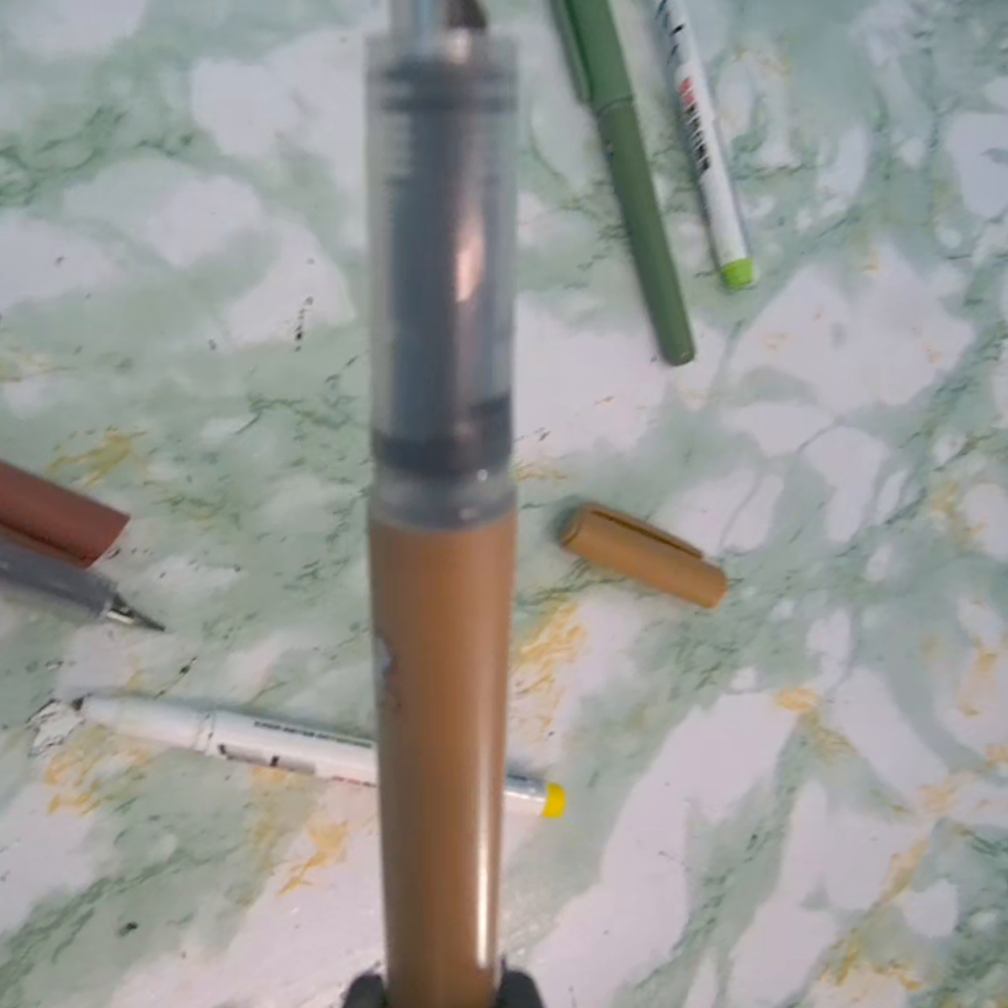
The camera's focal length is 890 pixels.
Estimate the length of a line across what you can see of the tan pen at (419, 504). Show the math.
Real span ≈ 1.1 cm
Endpoints: (369, 504), (513, 504)
Span in the image = 513 - 369 = 144 px
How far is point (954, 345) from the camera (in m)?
0.360
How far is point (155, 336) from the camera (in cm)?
22.2
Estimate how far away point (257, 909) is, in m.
0.214
